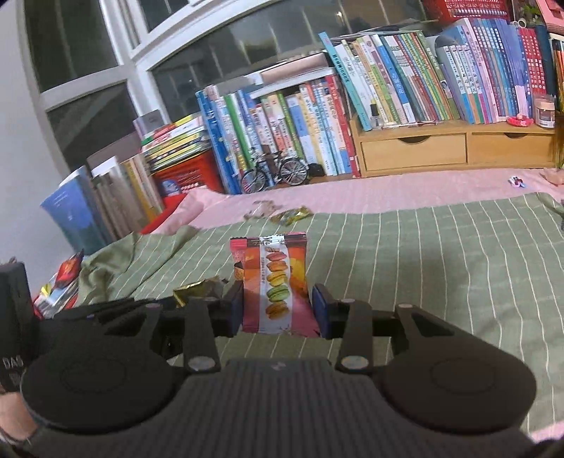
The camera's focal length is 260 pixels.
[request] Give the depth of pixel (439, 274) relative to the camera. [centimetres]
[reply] 25.7 centimetres.
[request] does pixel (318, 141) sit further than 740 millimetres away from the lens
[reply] No.
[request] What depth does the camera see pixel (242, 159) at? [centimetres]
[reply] 64.4 centimetres.
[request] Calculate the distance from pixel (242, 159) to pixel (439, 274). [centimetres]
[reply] 52.4 centimetres.
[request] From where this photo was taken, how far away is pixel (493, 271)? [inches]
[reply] 8.8 inches.
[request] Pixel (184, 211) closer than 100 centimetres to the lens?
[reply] Yes.
